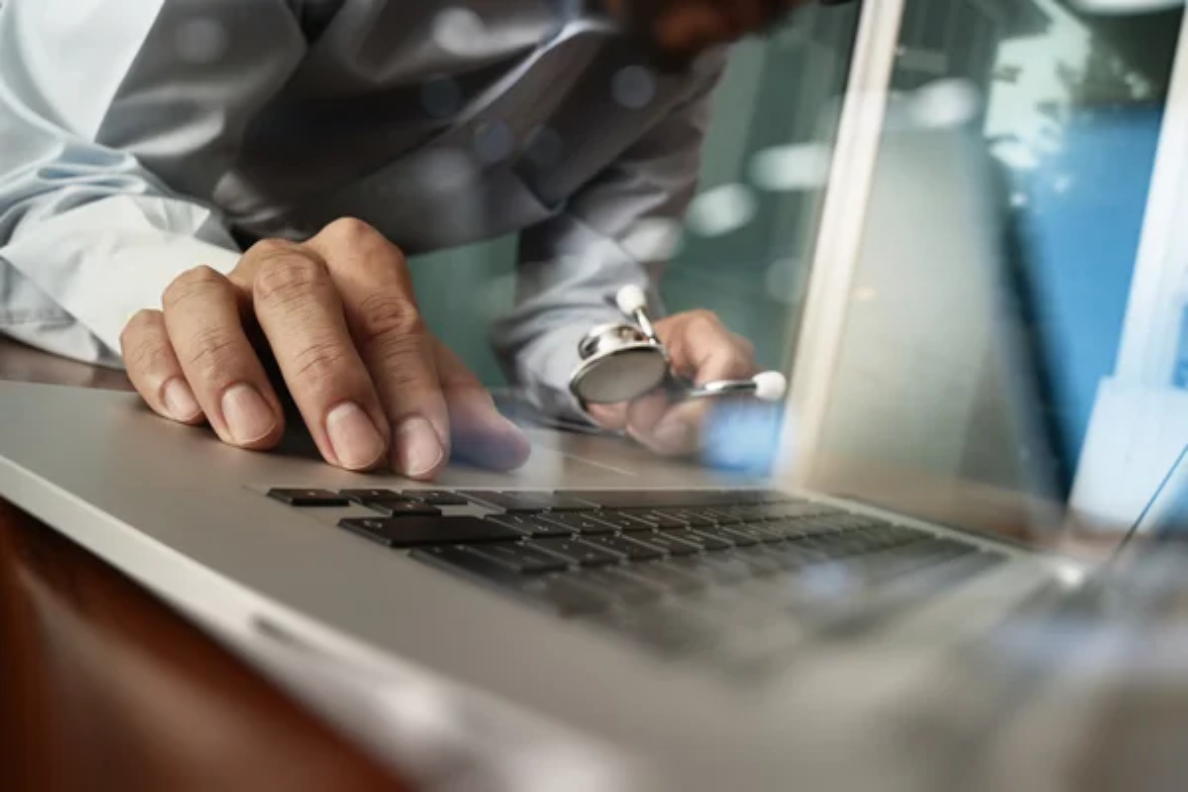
Prompt: How much farther from the camera is point (165, 105) than the laptop keyboard at pixel (674, 561) in millimeters?
Response: Roughly 237 millimetres

Prompt: Tell me the distance from the viewpoint to the stethoscope. (Unit: millimeters)
Response: Roughly 642 millimetres

Prompt: Let me know the depth of point (264, 159). (Unit: millimeters)
Response: Roughly 645 millimetres

Prompt: Please compare point (101, 323) and point (145, 339) and say which is nearer to the camera.
Response: Point (145, 339)

